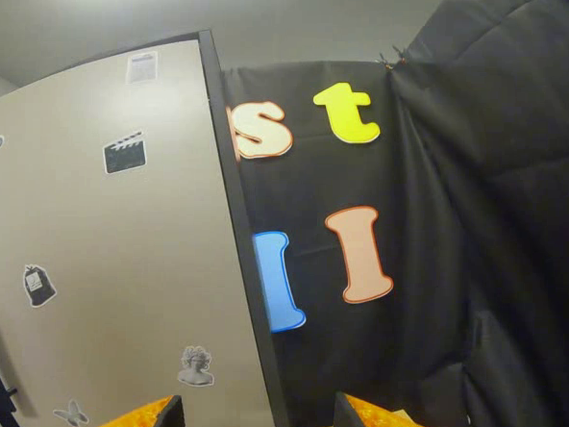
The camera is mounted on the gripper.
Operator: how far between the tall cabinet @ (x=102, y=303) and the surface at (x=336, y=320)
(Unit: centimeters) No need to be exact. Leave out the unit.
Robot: 51
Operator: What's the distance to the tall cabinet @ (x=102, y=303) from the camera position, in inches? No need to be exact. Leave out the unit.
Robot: 9
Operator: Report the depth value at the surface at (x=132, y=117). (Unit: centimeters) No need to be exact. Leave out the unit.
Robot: 25
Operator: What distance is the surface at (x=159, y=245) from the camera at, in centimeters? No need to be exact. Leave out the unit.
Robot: 24
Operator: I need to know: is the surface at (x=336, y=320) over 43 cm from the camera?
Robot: yes
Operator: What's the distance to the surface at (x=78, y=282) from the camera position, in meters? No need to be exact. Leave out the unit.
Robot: 0.23
